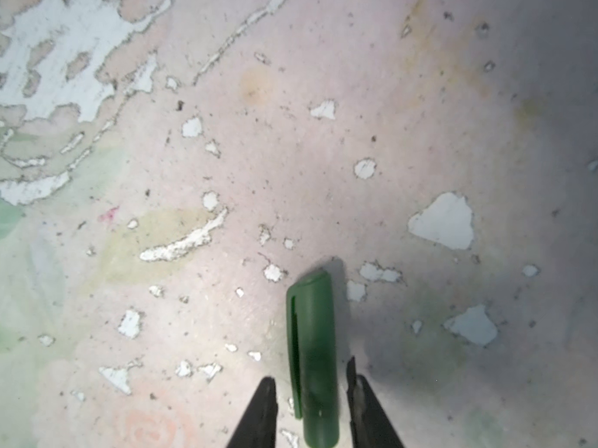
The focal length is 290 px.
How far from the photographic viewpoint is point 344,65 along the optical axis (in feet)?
0.319

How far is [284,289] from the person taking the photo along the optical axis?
0.109 meters

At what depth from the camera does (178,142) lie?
0.361ft

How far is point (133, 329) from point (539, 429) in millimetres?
156

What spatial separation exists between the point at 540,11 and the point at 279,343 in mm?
133

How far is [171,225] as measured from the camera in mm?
114

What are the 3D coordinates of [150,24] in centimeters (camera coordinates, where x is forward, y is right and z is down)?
(10.7, -5.3, -6.7)

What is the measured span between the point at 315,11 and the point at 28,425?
20.3cm

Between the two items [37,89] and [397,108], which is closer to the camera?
[397,108]

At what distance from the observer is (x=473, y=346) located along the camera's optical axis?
100mm

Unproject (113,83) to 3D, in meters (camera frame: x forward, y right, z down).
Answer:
(0.112, -0.069, -0.049)

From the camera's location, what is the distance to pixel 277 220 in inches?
4.21

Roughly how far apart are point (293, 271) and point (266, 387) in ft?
0.119

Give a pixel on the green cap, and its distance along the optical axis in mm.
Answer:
(311, 312), 99 mm

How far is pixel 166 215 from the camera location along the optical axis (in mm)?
114

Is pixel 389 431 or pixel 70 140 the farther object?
pixel 70 140

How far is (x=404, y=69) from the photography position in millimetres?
94

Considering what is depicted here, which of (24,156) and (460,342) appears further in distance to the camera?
(24,156)
